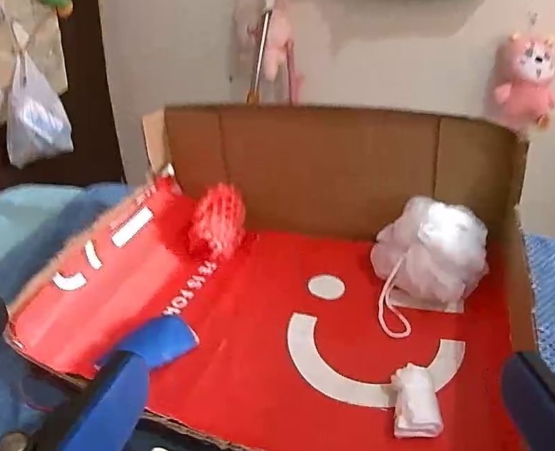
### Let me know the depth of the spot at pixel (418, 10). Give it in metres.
Roughly 0.985 m

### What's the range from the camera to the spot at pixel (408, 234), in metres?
Roughly 0.333 m

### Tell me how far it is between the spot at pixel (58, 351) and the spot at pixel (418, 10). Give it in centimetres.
Roughly 109.7 cm

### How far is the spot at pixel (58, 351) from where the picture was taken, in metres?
Roughly 0.296 m

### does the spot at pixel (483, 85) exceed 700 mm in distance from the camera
Yep

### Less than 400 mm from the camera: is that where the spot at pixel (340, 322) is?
Yep

